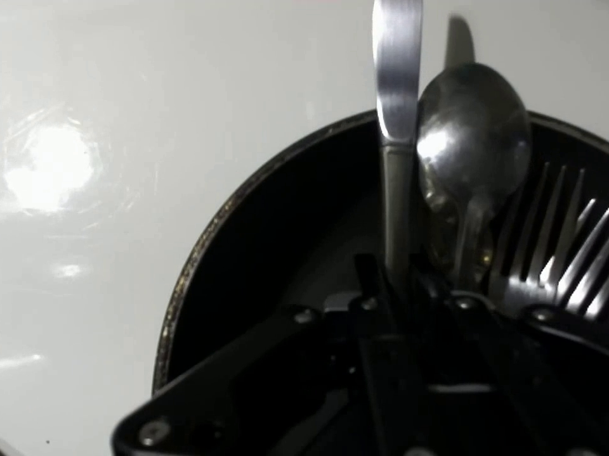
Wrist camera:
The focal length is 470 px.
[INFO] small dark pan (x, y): (205, 244)
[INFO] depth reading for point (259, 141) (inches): 8
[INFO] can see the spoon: yes
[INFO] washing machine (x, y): no washing machine in this image
